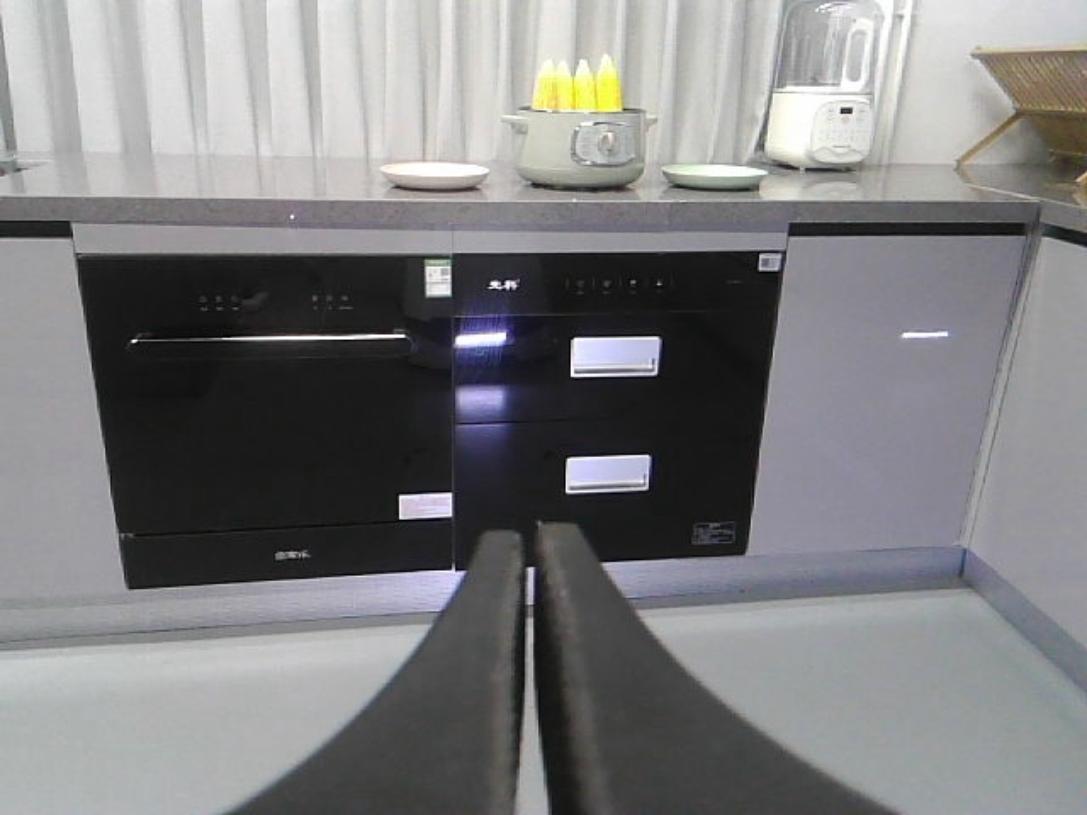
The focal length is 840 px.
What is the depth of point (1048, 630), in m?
1.55
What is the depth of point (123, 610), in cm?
155.6
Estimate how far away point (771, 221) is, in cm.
145.9
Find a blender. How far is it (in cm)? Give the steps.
Pixel: (824, 84)
Edge pixels: (775, 76), (877, 89)
Apparent size = sqrt((877 - 775)^2 + (89 - 76)^2) = 103 px
True size ≈ 23.1 cm
Distance from the camera = focal length * true size / apparent size = 840 * 23.1 / 103 = 188.4 cm
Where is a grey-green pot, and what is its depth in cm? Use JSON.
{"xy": [576, 153], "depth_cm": 145.7}
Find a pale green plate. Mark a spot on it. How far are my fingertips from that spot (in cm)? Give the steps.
Where the fingertips would meet: at (523, 581), depth ≈ 12.0 cm
Pale green plate: at (715, 175), depth ≈ 152.4 cm
Forward = object depth - fingertip depth = 152.4 - 12.0 = 140.4 cm
Right of the fingertips ≈ 35.0 cm
Down from the fingertips ≈ -38.5 cm
Total distance = sqrt(forward^2 + right^2 + down^2) = sqrt(140.4^2 + 35.0^2 + (-38.5)^2) = 149.7 cm
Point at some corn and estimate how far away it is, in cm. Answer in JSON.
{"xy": [566, 84], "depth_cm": 159.3}
